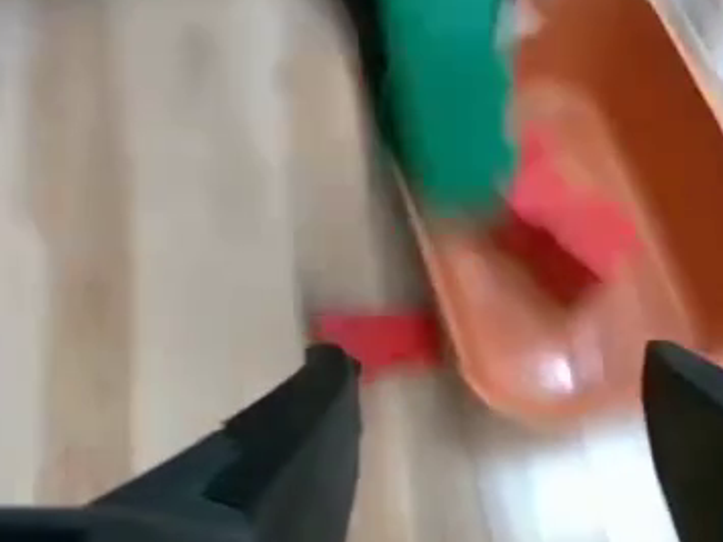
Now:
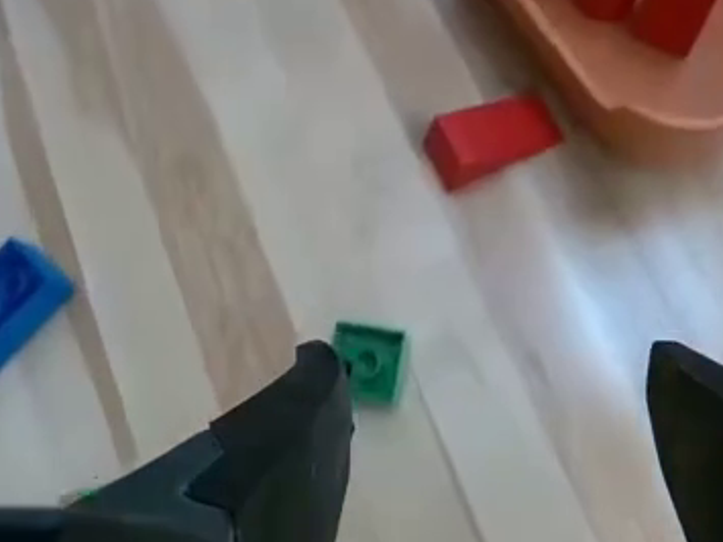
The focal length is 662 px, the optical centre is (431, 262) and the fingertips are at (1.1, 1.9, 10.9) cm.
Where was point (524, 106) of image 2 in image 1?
[413, 321]
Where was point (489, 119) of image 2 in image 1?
[374, 326]
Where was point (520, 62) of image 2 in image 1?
[425, 275]
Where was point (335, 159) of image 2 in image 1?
[228, 319]
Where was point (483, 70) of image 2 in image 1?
[391, 272]
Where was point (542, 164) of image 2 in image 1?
[416, 379]
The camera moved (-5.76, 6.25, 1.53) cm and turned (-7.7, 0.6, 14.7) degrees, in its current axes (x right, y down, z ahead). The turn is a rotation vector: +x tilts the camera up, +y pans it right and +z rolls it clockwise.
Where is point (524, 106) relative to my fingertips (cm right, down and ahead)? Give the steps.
In image 1: (413, 321)
Lens distortion: small
Without the rotation = (413, 321) rotated by (7.7, -0.6, -14.7) degrees = (410, 236)
Shift in y = 236 - 106 = 130 px
Pixels from centre = 236 - 262 = -26 px
Depth = (focal length * move down - pixels from centre * move ahead) / shift = (662 * 6.25 - (-26) * 1.53) / 130 = (4137.5 - (-39.78)) / 130 = 4177.28 / 130 = 32.1 cm
Right of the camera = (x - centre x) * depth / focal length = (524 - 431) * 32.1 / 662 = 4.5 cm
Down from the camera = (y - centre y) * depth / focal length = (106 - 262) * 32.1 / 662 = -7.6 cm
Offset = (right, down, depth) - fingertips = (4.5, -7.6, 32.1) - (1.1, 1.9, 10.9) = (3.4, -9.5, 21.2) cm
Is that point where the fingertips would close? no
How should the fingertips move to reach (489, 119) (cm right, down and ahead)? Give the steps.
In image 1: (374, 326)
Lens distortion: small
Without the rotation = (374, 326) rotated by (7.7, -0.6, -14.7) degrees = (374, 251)
Shift in y = 251 - 119 = 132 px
Pixels from centre = 251 - 262 = -11 px
Depth = (focal length * move down - pixels from centre * move ahead) / shift = (662 * 6.25 - (-11) * 1.53) / 132 = (4137.5 - (-16.83)) / 132 = 4154.33 / 132 = 31.5 cm
Right of the camera = (x - centre x) * depth / focal length = (489 - 431) * 31.5 / 662 = 2.8 cm
Down from the camera = (y - centre y) * depth / focal length = (119 - 262) * 31.5 / 662 = -6.8 cm
Offset = (right, down, depth) - fingertips = (2.8, -6.8, 31.5) - (1.1, 1.9, 10.9) = (1.7, -8.7, 20.6) cm
Is that point where the fingertips would close? no
